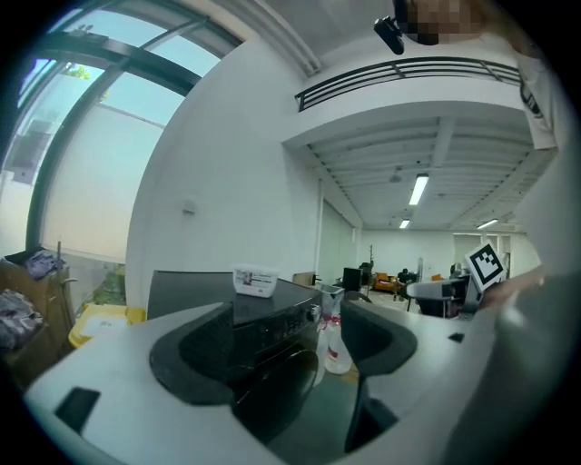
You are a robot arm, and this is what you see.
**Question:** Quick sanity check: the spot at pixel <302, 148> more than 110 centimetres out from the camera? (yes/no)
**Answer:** yes

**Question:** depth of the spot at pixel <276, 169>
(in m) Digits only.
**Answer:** 1.51

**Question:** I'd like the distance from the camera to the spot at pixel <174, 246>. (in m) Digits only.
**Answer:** 0.78

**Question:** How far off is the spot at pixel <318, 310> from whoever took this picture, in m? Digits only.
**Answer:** 0.47

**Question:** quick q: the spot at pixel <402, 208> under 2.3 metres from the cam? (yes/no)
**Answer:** no

